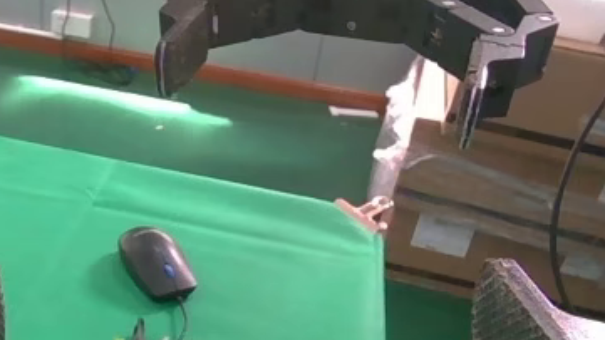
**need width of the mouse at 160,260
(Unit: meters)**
0.059

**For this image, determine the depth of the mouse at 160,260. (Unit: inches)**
28.9

